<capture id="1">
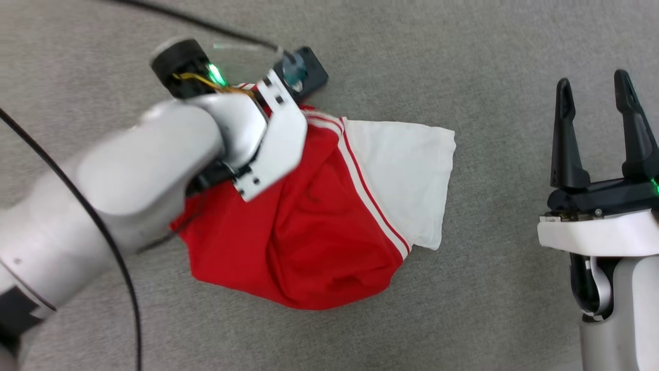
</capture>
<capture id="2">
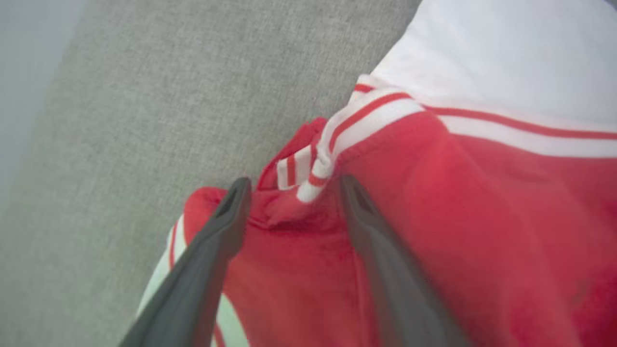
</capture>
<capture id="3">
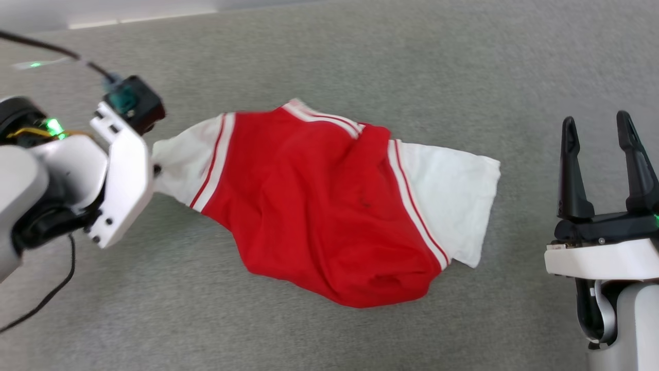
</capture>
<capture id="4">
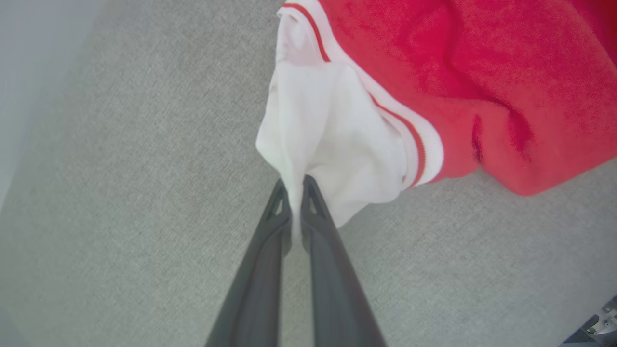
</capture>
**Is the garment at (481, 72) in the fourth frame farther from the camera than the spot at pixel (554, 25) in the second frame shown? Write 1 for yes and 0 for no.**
1

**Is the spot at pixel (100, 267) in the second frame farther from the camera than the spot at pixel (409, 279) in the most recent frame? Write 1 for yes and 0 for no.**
0

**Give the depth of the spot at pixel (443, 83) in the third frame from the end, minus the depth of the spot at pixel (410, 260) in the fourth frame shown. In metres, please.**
-0.060

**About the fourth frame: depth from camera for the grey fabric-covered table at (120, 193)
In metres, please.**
0.198

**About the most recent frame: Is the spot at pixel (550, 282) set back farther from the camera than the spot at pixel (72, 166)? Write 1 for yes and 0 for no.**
0

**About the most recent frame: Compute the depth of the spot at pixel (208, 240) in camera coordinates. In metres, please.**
0.186

